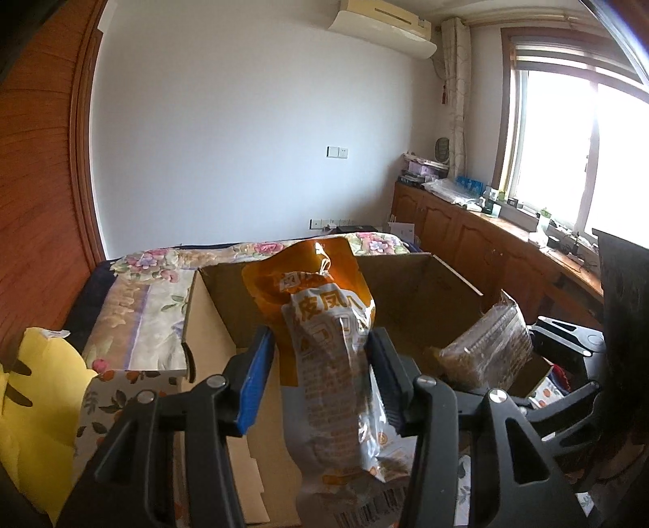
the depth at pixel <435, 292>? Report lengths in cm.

31.9 cm

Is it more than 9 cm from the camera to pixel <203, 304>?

yes

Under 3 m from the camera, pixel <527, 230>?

yes

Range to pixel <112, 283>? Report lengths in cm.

67.0 cm

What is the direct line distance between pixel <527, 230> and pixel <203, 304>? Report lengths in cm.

184.7 cm

